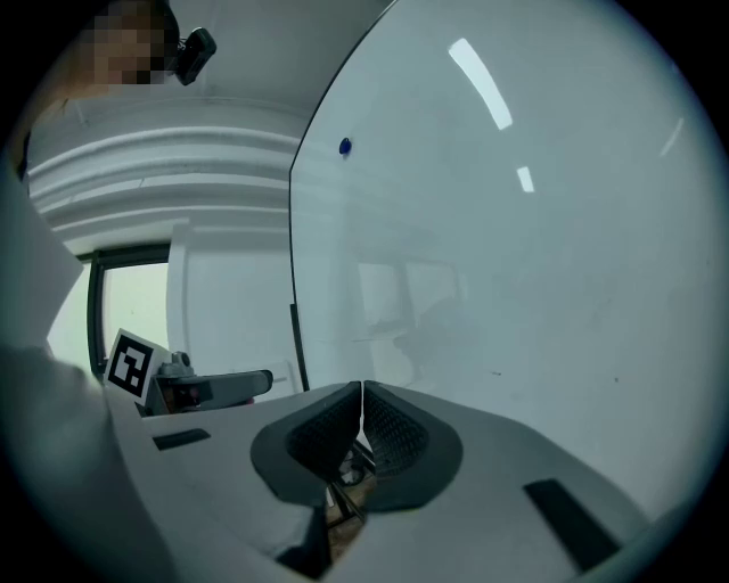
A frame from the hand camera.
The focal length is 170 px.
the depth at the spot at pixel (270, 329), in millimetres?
1012 mm.
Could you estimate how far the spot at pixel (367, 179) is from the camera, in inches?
8.1 in.
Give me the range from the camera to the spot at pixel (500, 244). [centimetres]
9.5 cm.
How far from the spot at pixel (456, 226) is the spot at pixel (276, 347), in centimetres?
115.8 cm.
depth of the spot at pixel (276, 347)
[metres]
1.007 m.
